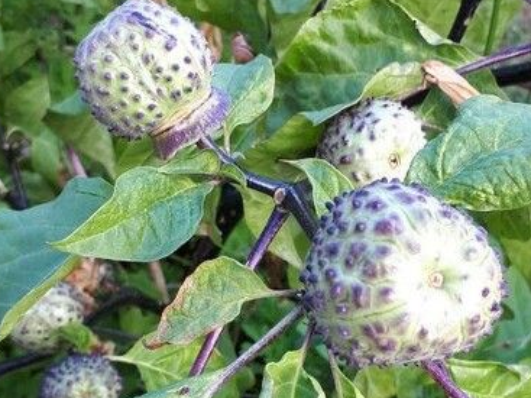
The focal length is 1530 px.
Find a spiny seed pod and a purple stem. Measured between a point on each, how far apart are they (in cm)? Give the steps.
Spiny seed pod: at (400, 277), depth: about 26.6 cm
Purple stem: at (251, 264), depth: about 29.7 cm
Difference across the image: about 2.6 cm
Depth difference = 29.7 - 26.6 = 3.1 cm
Total distance = sqrt(difference across the image^2 + depth difference^2) = sqrt(2.6^2 + 3.1^2) = 4.0 cm
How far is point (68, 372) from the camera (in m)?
0.40
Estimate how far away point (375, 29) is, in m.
0.34
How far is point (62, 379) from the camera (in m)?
0.40
